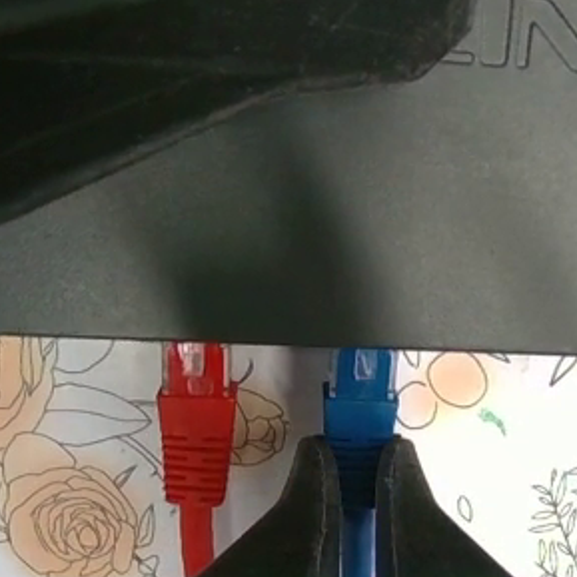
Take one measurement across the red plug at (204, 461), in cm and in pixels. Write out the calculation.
Actual size: about 1.2 cm
Edge pixels: (163, 458), (231, 464)
Size in the image = sqrt((231 - 163)^2 + (464 - 458)^2) = 68 px
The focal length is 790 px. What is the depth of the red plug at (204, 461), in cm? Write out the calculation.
Depth = focal length * actual size / size in the image = 790 * 1.2 / 68 = 13.9 cm
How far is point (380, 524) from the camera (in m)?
0.103
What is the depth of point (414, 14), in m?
0.085
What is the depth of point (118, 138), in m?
0.071
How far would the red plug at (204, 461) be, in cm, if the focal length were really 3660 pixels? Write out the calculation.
Depth = focal length * actual size / size in the image = 3660 * 1.2 / 68 = 64.6 cm
